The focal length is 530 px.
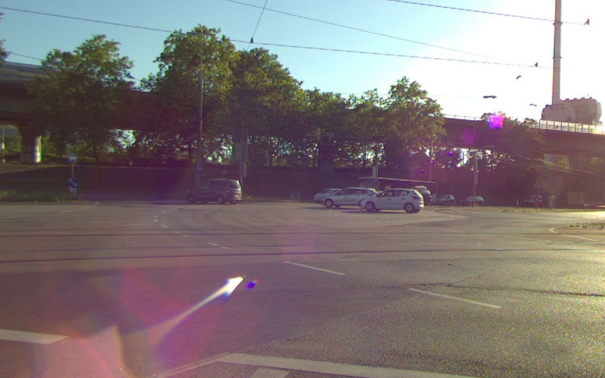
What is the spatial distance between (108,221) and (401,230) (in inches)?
358

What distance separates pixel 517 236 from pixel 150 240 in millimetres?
9128

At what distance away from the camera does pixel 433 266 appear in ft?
29.9

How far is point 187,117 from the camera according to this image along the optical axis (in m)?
59.1

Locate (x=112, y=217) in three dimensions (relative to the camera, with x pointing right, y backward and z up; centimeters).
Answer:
(-631, -1939, -94)

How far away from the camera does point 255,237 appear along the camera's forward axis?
13.3 metres

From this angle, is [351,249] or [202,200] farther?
[202,200]

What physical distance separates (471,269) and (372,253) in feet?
7.81

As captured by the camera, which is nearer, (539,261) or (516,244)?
(539,261)

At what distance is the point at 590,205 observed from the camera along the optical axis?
64430mm

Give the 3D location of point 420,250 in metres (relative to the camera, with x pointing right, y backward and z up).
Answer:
(2.51, -11.09, -1.26)

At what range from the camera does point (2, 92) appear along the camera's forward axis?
79152 millimetres

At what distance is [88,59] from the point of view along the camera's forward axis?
64.7 metres

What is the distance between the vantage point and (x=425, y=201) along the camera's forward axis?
105 ft

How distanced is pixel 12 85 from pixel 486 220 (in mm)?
73262

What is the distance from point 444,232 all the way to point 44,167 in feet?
273

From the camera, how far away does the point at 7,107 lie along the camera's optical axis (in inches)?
3125

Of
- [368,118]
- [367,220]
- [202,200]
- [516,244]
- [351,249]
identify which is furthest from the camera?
[368,118]

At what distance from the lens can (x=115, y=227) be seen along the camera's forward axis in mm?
15527

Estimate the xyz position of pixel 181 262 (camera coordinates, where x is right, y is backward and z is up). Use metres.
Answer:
(-1.97, -9.39, -1.18)

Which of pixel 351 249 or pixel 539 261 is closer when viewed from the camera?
pixel 539 261

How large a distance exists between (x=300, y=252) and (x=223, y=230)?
480 cm

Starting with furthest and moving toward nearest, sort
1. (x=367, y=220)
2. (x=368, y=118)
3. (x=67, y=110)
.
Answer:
(x=368, y=118)
(x=67, y=110)
(x=367, y=220)
